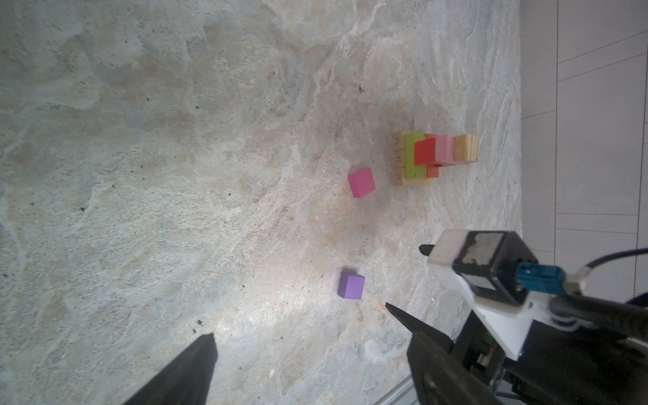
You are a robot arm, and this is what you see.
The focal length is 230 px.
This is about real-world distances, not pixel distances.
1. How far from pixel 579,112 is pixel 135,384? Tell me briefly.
~91cm
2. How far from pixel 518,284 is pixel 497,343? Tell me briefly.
~6cm
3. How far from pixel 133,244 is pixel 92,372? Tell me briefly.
~10cm
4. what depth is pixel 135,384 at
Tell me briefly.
Approximately 20cm.
